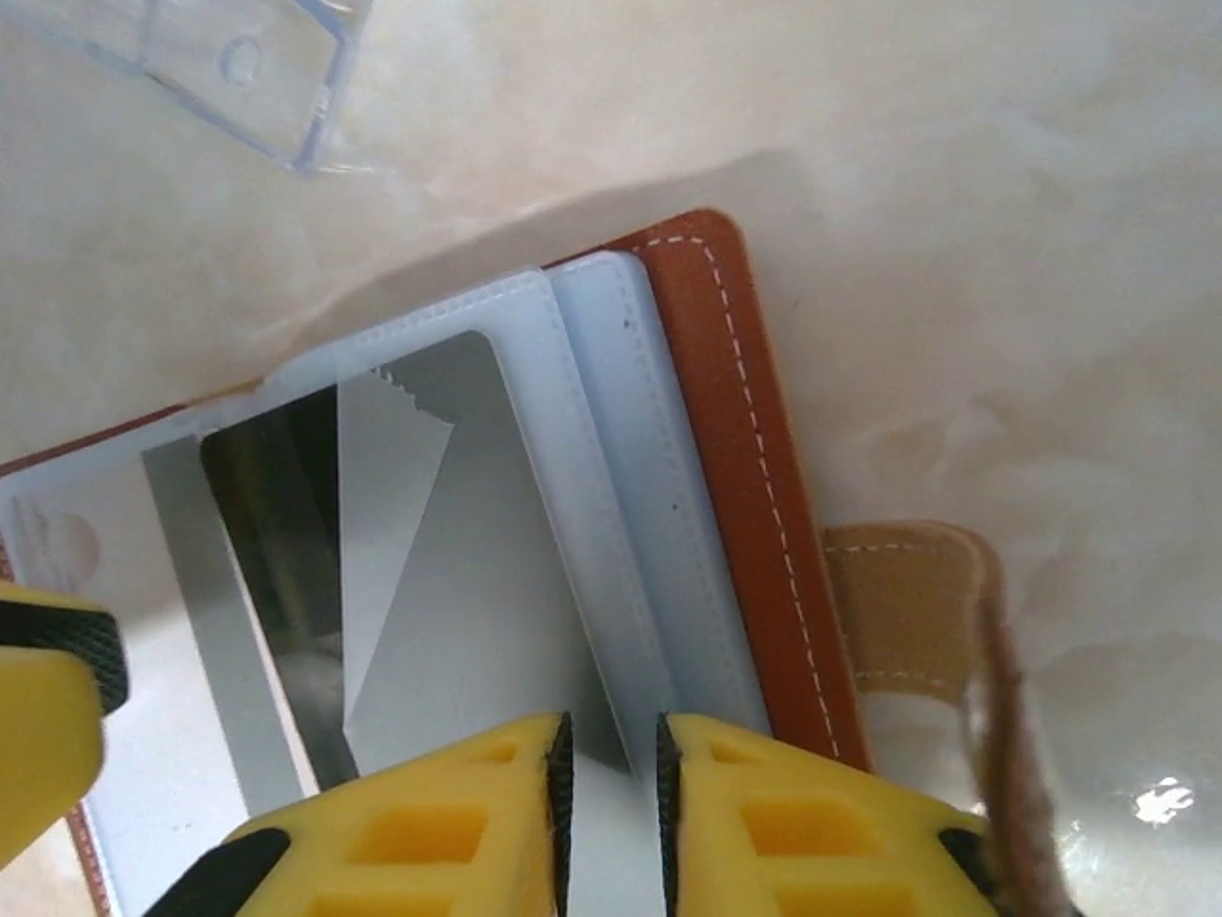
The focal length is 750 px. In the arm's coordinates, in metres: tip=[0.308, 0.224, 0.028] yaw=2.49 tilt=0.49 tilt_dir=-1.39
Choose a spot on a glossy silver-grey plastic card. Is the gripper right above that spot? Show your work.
Glossy silver-grey plastic card: pixel (480, 631)
Spot straight below the gripper: (632, 729)
Error right in the image ~ -0.022 m
Error up in the image ~ 0.011 m
Image right, in the arm's axes = (cos(yaw), sin(yaw)) = (cos(2.49), sin(2.49)) = (-0.795, 0.606)
Image up, in the arm's axes = (-sin(yaw), cos(yaw)) = (-0.606, -0.795)
Move = error right * image right + error up * image up = -0.022 * (-0.795, 0.606) + 0.011 * (-0.606, -0.795) = (0.011, -0.022) m
New position = tip + move = (0.308, 0.224) + (0.011, -0.022) = (0.319, 0.202) m
Distance to move = sqrt(0.011**2 + (-0.022)**2) = 0.025 m
Lined up (within 0.02 m)? 0.025 >= 0.02, so no
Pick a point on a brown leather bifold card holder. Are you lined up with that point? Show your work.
Brown leather bifold card holder: pixel (736, 459)
Spot straight below the gripper: (632, 729)
Error right in the image ~ 0.013 m
Error up in the image ~ 0.036 m
Image right, in the arm's axes = (cos(yaw), sin(yaw)) = (cos(2.49), sin(2.49)) = (-0.795, 0.606)
Image up, in the arm's axes = (-sin(yaw), cos(yaw)) = (-0.606, -0.795)
Move = error right * image right + error up * image up = 0.013 * (-0.795, 0.606) + 0.036 * (-0.606, -0.795) = (-0.032, -0.021) m
New position = tip + move = (0.308, 0.224) + (-0.032, -0.021) = (0.276, 0.203) m
Distance to move = sqrt((-0.032)**2 + (-0.021)**2) = 0.038 m
Lined up (within 0.02 m)? 0.038 >= 0.02, so no
